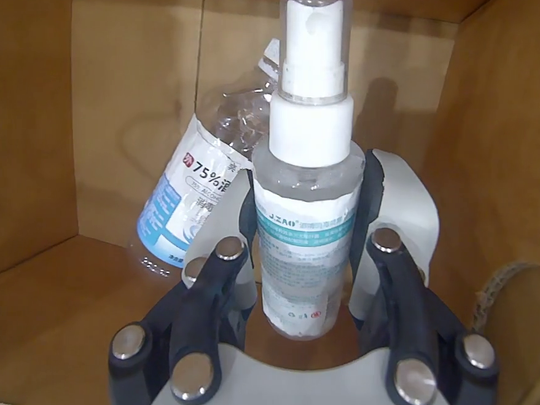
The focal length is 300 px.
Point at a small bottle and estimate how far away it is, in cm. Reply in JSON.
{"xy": [309, 166], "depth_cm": 9.1}
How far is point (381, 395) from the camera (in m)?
0.055
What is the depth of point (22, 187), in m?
0.218
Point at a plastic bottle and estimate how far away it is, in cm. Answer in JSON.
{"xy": [215, 146], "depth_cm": 16.8}
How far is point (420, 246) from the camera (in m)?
0.091
